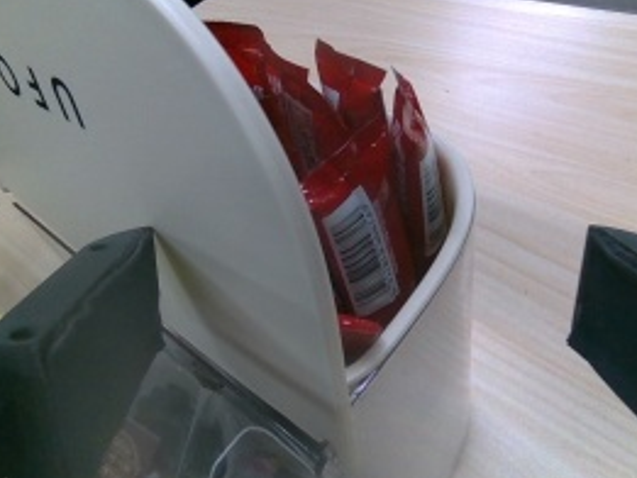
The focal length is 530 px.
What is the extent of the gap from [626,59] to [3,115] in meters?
0.366

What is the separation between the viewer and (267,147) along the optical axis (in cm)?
6.6

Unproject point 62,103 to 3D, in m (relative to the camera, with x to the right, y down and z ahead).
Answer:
(-0.047, -0.025, 0.095)

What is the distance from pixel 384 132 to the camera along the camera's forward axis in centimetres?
11.4

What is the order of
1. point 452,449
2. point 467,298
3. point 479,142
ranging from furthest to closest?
point 479,142, point 452,449, point 467,298

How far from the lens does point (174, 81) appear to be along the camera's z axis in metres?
0.069

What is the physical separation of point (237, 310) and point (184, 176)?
0.025m

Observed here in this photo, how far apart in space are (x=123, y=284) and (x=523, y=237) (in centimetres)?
23.7

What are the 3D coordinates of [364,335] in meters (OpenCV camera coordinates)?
(0.009, 0.018, 0.102)

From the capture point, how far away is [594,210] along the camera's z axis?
10.84 inches

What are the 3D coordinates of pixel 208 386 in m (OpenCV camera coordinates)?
(-0.028, 0.038, 0.137)

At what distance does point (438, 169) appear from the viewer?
130 mm

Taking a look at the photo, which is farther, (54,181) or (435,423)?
(435,423)

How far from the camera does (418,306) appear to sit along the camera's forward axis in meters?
0.107

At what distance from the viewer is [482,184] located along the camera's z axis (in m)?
0.306

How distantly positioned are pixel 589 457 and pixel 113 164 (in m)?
0.203

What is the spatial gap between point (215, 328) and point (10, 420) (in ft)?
0.131

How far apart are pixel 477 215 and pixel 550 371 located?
96mm

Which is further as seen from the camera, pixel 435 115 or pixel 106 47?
pixel 435 115

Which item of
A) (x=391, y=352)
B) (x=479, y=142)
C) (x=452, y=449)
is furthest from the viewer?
(x=479, y=142)

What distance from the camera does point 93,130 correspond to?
3.61 inches

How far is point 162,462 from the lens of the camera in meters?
0.133

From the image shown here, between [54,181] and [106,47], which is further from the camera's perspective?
[54,181]
